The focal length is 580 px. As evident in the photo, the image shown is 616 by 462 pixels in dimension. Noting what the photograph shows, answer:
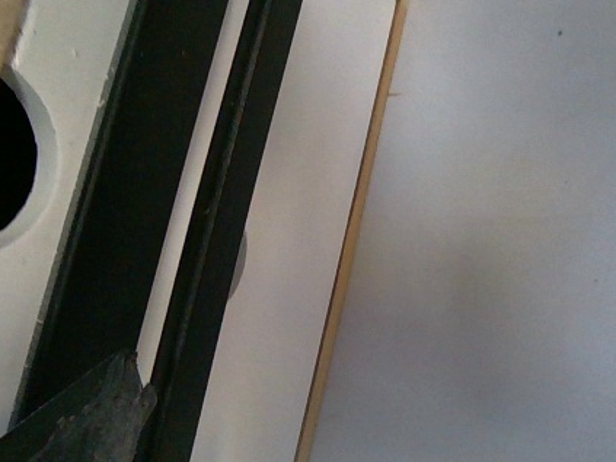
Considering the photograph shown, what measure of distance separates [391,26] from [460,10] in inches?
1.50

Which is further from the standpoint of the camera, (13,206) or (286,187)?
(286,187)

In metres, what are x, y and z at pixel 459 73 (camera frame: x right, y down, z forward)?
(0.077, -0.080, 0.299)

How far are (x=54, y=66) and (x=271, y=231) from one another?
0.110m

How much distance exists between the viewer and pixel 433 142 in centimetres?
29.5

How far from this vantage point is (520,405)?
0.786 ft

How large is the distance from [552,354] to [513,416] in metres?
0.031

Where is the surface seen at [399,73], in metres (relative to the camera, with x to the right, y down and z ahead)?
(0.049, -0.084, 0.315)

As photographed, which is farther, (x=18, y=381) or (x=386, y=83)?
(x=386, y=83)

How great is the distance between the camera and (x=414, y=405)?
0.260m

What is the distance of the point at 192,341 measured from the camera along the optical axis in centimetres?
12.4

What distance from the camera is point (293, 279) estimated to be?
0.245 metres

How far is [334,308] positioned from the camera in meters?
0.283

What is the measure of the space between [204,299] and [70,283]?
32 mm

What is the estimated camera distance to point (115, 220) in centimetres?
13.8

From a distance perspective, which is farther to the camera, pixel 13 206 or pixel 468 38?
pixel 468 38

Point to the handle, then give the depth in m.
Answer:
[203, 200], 0.129 m

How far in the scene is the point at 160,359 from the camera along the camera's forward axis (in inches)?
4.82
